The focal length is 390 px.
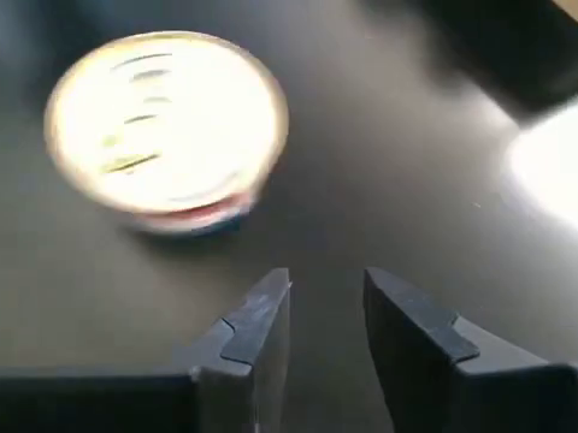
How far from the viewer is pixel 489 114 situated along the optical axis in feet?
0.809

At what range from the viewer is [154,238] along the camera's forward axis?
0.184 meters

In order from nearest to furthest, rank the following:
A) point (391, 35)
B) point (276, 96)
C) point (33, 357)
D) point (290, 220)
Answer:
point (33, 357) < point (290, 220) < point (276, 96) < point (391, 35)

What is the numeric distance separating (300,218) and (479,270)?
0.099 m

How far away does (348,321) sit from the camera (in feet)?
0.604

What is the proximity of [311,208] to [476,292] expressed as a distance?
0.095 meters

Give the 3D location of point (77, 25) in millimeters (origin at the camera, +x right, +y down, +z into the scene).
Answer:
(-120, -108, 222)

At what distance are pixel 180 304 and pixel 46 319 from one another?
5.5 cm

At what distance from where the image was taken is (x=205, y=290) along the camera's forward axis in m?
0.179

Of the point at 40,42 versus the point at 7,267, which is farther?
the point at 40,42

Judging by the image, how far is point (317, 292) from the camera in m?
0.187

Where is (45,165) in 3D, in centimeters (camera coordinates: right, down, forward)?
(-11.7, -2.5, 18.9)

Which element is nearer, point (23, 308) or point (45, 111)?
point (23, 308)

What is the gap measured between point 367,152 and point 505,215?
8.6 centimetres

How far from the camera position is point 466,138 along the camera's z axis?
0.236m

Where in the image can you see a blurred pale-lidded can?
[165, 125]

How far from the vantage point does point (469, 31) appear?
273 mm

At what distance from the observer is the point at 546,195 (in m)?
0.230
